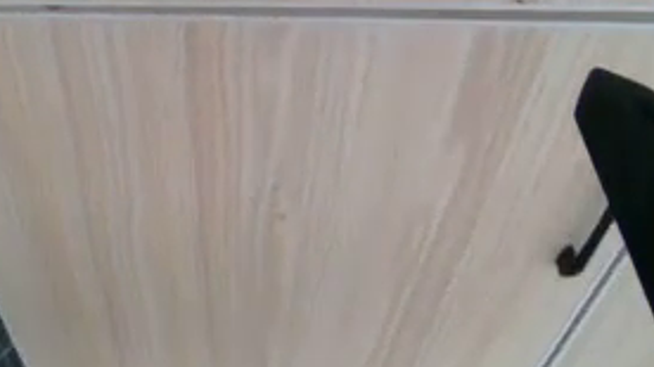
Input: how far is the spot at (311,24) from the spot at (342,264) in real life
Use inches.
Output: 10.2 inches
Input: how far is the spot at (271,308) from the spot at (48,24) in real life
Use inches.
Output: 14.2 inches
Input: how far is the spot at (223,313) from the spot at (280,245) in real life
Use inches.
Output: 4.8 inches
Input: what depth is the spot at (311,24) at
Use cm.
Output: 41.0 centimeters
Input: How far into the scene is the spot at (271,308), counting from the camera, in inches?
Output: 26.8 inches
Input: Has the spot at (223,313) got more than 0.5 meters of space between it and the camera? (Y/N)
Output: Y
